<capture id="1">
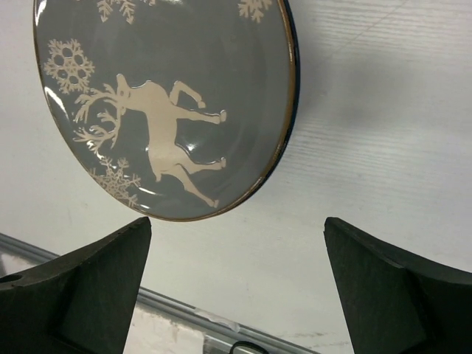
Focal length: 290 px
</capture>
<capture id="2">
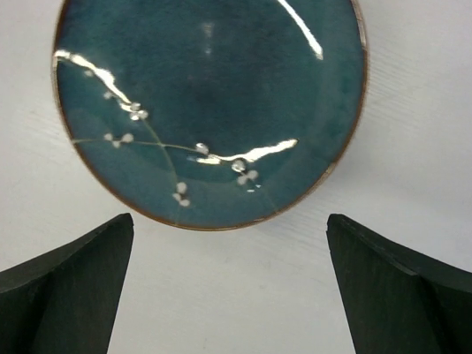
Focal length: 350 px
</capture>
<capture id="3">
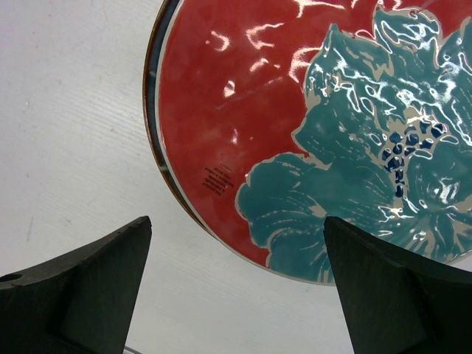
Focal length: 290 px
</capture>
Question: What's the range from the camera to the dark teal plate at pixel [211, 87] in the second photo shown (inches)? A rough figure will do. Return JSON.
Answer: {"result_in": 10}

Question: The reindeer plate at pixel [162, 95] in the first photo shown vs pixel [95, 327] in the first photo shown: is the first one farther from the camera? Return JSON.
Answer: {"result": true}

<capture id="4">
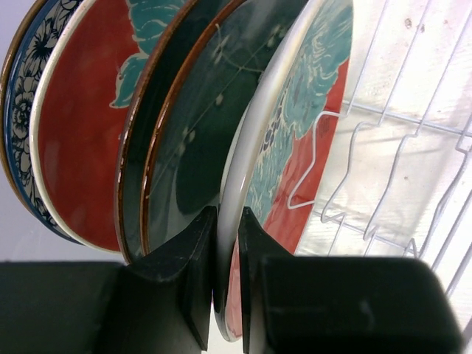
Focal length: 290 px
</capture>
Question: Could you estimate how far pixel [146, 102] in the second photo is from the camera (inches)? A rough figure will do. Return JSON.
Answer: {"result_in": 10}

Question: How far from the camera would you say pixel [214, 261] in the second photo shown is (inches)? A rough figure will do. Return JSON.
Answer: {"result_in": 12}

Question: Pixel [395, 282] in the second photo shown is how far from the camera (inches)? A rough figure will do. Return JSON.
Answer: {"result_in": 4}

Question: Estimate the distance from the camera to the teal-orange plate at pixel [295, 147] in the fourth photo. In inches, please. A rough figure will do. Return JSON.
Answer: {"result_in": 8}

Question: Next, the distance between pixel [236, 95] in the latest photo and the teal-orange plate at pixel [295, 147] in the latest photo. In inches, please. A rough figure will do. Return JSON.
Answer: {"result_in": 3}

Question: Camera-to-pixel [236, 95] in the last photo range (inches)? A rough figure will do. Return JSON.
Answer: {"result_in": 7}

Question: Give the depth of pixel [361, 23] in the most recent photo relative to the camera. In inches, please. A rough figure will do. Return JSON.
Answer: {"result_in": 10}

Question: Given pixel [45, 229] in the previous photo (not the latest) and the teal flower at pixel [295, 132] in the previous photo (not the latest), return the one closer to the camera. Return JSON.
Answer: {"result": "teal flower at pixel [295, 132] in the previous photo (not the latest)"}

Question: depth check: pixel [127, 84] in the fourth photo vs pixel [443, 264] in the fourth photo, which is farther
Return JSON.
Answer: {"result": "pixel [443, 264] in the fourth photo"}

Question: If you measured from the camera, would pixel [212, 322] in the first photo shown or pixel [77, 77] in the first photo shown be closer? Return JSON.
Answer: {"result": "pixel [77, 77] in the first photo shown"}

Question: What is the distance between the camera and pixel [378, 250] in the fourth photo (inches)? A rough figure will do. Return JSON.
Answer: {"result_in": 11}

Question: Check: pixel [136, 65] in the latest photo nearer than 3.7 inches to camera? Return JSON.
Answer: {"result": false}

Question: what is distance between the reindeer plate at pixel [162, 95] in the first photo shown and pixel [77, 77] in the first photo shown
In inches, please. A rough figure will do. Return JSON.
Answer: {"result_in": 3}

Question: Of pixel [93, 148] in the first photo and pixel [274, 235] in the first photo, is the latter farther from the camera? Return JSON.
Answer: {"result": true}

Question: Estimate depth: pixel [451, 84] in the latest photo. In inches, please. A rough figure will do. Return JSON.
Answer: {"result_in": 10}

